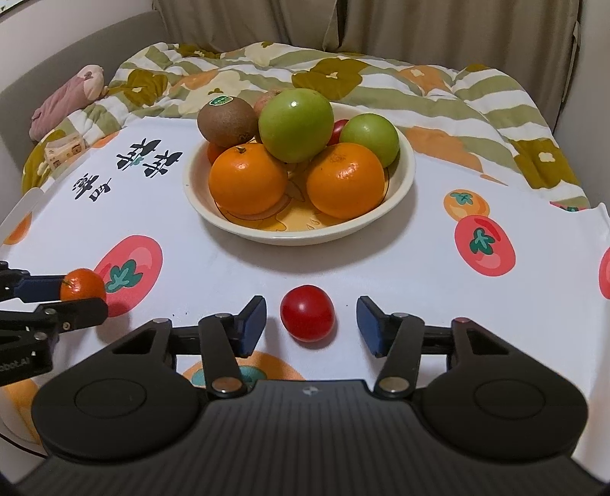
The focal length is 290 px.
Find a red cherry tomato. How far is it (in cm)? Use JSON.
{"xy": [307, 313], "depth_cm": 15.4}
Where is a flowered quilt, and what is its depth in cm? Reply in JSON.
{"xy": [381, 76], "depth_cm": 71.9}
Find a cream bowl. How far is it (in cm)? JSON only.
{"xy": [376, 215], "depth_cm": 18.2}
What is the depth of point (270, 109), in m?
0.191
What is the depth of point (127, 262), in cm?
21.3
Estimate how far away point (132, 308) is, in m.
0.185
